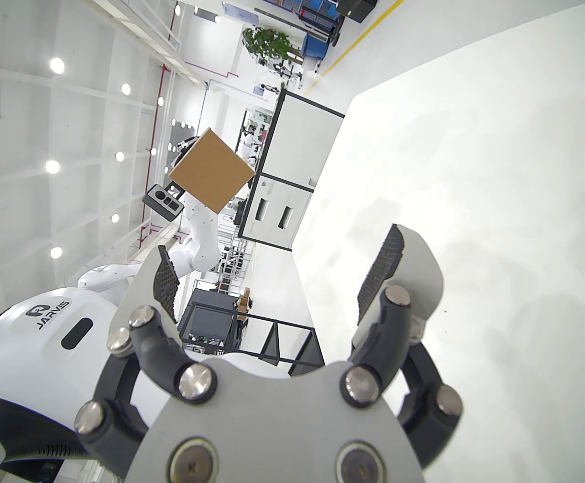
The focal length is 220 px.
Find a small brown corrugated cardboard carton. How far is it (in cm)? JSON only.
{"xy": [210, 171], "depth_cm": 29.2}
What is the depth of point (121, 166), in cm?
511.7
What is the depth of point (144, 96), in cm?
527.5
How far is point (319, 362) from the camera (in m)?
1.654
